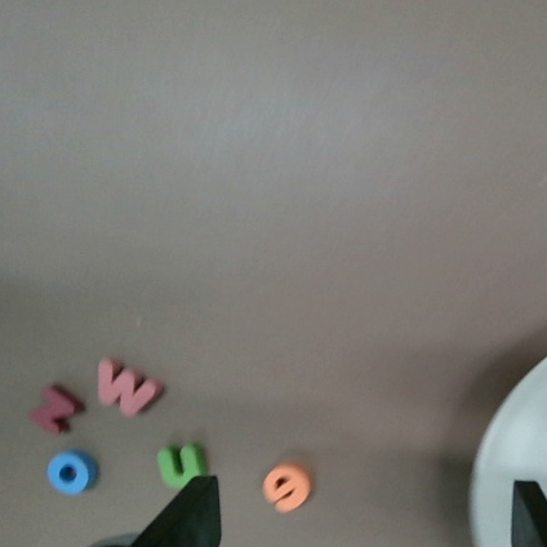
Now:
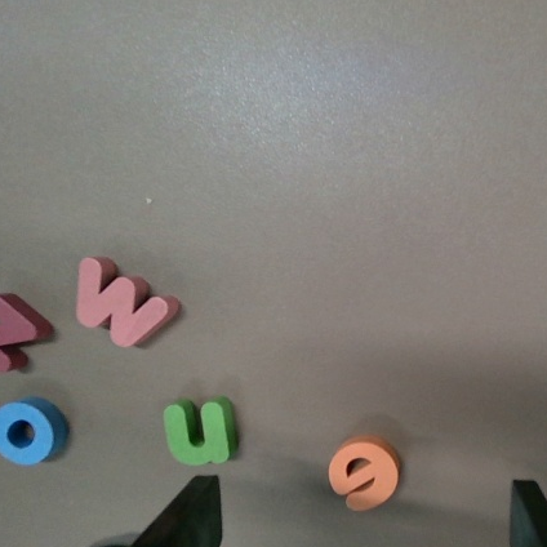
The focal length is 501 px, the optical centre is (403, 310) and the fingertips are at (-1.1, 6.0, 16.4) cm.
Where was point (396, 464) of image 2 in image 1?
[307, 479]
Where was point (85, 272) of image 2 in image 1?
[102, 368]
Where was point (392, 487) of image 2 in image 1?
[306, 494]
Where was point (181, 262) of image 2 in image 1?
[162, 357]
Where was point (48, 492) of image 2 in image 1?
[86, 512]
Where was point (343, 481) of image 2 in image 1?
[273, 493]
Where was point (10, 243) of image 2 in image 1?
[55, 352]
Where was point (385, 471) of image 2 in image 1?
[300, 484]
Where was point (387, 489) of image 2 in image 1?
[302, 496]
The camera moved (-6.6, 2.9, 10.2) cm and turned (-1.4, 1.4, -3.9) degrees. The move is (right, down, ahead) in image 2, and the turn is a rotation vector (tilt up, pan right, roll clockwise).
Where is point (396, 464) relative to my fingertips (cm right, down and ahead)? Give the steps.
Match in image 1: (307, 479)
Lens distortion: small
Corrected for the turn = (307, 479) rotated by (1.4, -1.4, 3.9) degrees = (284, 459)
Parallax in x = 284 - 396 = -112 px
Pixels from centre = 284 - 403 = -119 px
Depth = (focal length · move right - pixels from centre · move ahead) / parallax = (501 · (-6.6) - (-119) · 10.2) / (-112) = (-3306.6 - (-1213.8)) / (-112) = -2092.8 / (-112) = 18.7 cm
Right of the camera = (x - centre x) · depth / focal length = (396 - 403) · 18.7 / 501 = -0.3 cm
Down from the camera = (y - centre y) · depth / focal length = (464 - 310) · 18.7 / 501 = 5.7 cm
From the fingertips = (right, down, depth) - fingertips = (-0.3, 5.7, 18.7) - (-1.1, 6.0, 16.4) = (0.8, -0.3, 2.3) cm
Between the fingers? no
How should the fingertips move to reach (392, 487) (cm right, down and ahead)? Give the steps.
Match in image 1: (306, 494)
Lens distortion: small
Corrected for the turn = (306, 494) rotated by (1.4, -1.4, 3.9) degrees = (282, 474)
Parallax in x = 282 - 392 = -110 px
Pixels from centre = 282 - 403 = -121 px
Depth = (focal length · move right - pixels from centre · move ahead) / parallax = (501 · (-6.6) - (-121) · 10.2) / (-110) = (-3306.6 - (-1234.2)) / (-110) = -2072.4 / (-110) = 18.8 cm
Right of the camera = (x - centre x) · depth / focal length = (392 - 403) · 18.8 / 501 = -0.4 cm
Down from the camera = (y - centre y) · depth / focal length = (487 - 310) · 18.8 / 501 = 6.6 cm
From the fingertips = (right, down, depth) - fingertips = (-0.4, 6.6, 18.8) - (-1.1, 6.0, 16.4) = (0.7, 0.6, 2.4) cm
Between the fingers? no
